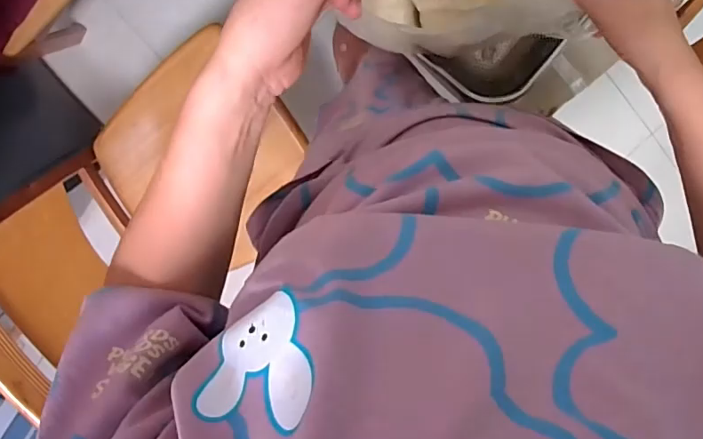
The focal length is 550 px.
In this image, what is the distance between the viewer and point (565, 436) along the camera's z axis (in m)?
0.169

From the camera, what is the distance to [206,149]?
31.4 centimetres

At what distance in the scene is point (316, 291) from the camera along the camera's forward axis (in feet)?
0.758

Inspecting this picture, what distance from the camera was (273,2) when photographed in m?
0.288

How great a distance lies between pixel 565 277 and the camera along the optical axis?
0.235 metres

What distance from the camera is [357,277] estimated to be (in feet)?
0.779

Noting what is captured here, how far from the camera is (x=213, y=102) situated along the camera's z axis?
303 millimetres

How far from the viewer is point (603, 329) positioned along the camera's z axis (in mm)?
210

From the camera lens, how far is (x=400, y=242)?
10.20 inches
